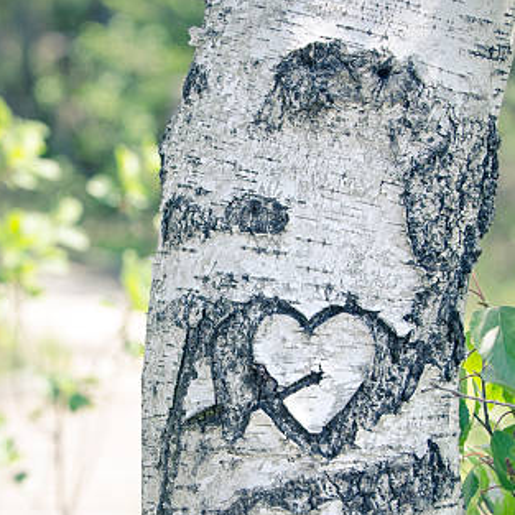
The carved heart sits 1085 mm from the camera.
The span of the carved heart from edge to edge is 79 mm.
